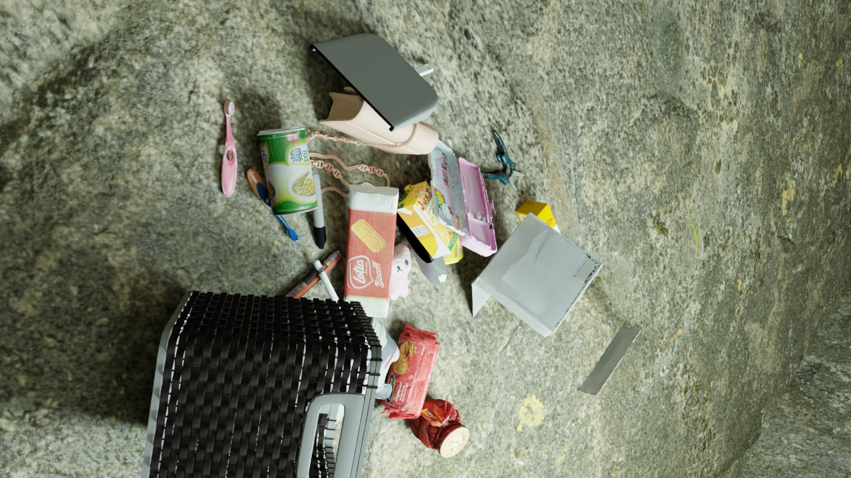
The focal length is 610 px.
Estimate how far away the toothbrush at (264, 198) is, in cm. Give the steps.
Opposite edges: (249, 169), (294, 241)
Actual size across the line of sight ≈ 12.8 cm
Apparent size = sqrt((294 - 249)^2 + (241 - 169)^2) = 85 px
Depth = focal length * actual size / apparent size = 610 * 12.8 / 85 = 91.9 cm
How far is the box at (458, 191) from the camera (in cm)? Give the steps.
Opposite edges: (443, 142), (469, 250)
Actual size across the line of sight ≈ 19.2 cm
Apparent size = sqrt((469 - 443)^2 + (250 - 142)^2) = 111 px
Depth = focal length * actual size / apparent size = 610 * 19.2 / 111 = 105.5 cm
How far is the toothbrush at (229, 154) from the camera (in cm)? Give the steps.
Opposite edges: (229, 99), (229, 196)
Actual size across the line of sight ≈ 13.5 cm
Apparent size = 196 - 99 = 97 px
Depth = focal length * actual size / apparent size = 610 * 13.5 / 97 = 84.9 cm
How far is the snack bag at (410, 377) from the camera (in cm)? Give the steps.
Opposite edges: (422, 329), (397, 418)
Actual size across the line of sight ≈ 16.9 cm
Apparent size = sqrt((422 - 397)^2 + (418 - 329)^2) = 92 px
Depth = focal length * actual size / apparent size = 610 * 16.9 / 92 = 112.1 cm
